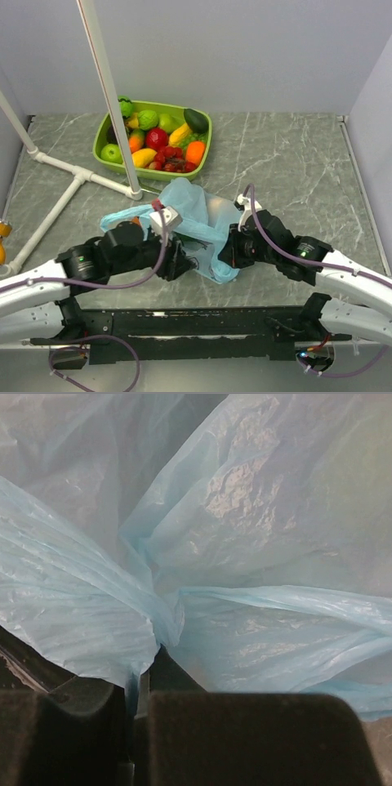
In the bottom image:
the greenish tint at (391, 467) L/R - right
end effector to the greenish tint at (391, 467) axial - 9 cm
